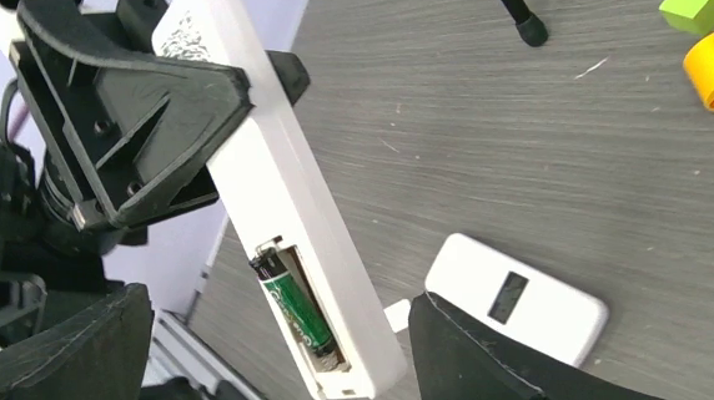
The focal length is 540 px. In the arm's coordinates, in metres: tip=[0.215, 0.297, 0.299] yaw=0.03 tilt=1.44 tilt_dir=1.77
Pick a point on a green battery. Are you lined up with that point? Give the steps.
Green battery: pixel (300, 312)
Where the gripper would land if lowered straight down: (381, 332)
Offset right in the picture ≈ -0.021 m
Offset up in the picture ≈ 0.009 m
Picture right, in the arm's axes = (cos(yaw), sin(yaw)) = (cos(0.03), sin(0.03)) = (1.000, 0.030)
Picture up, in the arm's axes = (-sin(yaw), cos(yaw)) = (-0.030, 1.000)
Move = offset right × picture right + offset up × picture up = -0.021 × (1.000, 0.030) + 0.009 × (-0.030, 1.000) = (-0.021, 0.008) m
Target = tip + move = (0.215, 0.297) + (-0.021, 0.008) = (0.194, 0.305) m
Length of the move = √((-0.021)² + 0.008²) = 0.022 m
Lined up (within 0.02 m)? 0.022 ≥ 0.02, so no
